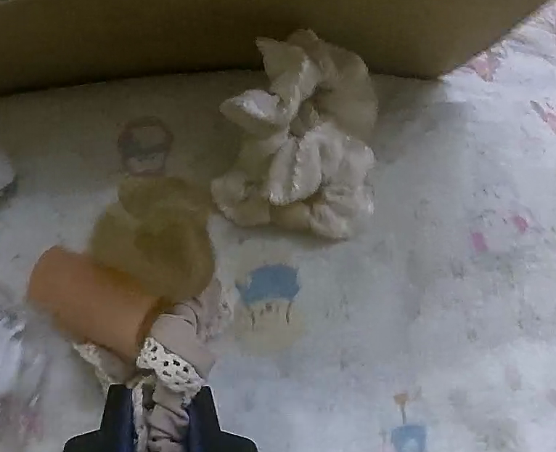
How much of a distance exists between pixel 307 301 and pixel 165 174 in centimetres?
6.6

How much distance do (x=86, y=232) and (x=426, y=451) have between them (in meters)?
0.131

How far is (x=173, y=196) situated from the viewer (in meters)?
0.125

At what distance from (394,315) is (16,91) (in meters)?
0.164

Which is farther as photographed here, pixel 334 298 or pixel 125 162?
pixel 125 162

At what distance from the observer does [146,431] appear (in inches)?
4.04

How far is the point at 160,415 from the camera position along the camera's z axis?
105mm

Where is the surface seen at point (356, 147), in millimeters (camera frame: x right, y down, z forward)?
(23, -23, 128)

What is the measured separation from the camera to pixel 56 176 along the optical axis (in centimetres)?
15.2

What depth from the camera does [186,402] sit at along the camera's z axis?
0.352ft

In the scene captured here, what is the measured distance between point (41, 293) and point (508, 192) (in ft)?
0.510

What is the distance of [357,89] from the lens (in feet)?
0.431

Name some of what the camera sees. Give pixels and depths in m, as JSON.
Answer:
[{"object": "cardboard box", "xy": [165, 25], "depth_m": 0.113}, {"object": "cream satin scrunchie", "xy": [299, 148], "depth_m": 0.118}, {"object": "printed bedspread", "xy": [491, 293], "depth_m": 0.125}, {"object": "orange roll", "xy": [92, 304], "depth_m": 0.117}]

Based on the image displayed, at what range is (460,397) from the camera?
0.114 m

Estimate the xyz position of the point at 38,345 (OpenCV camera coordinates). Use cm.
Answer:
(-8.1, 4.0, 13.2)

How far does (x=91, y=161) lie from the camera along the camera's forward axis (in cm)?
15.4

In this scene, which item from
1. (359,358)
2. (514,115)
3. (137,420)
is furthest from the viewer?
(514,115)

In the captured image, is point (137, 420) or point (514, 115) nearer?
point (137, 420)
